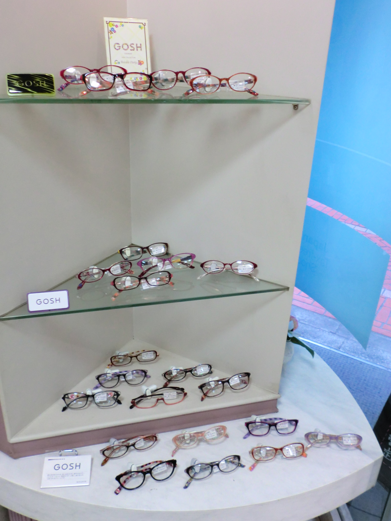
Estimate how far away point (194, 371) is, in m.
1.242
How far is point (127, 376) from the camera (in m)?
1.212
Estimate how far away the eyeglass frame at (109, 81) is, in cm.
91.1
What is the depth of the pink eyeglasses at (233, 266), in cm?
113.1
